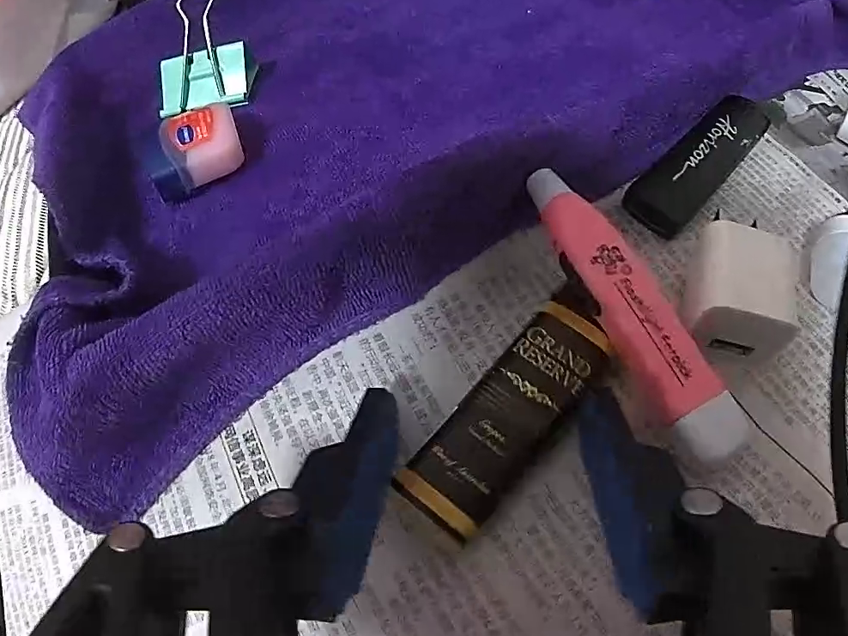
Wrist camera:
- Does the right half of the photo contain more or less of the pink tube than the left half?
- more
- Someone sharing the camera's viewpoint is told to glance toward the pink tube. With 12 o'clock straight ahead, should they glance nearer 9 o'clock or 3 o'clock?
- 3 o'clock
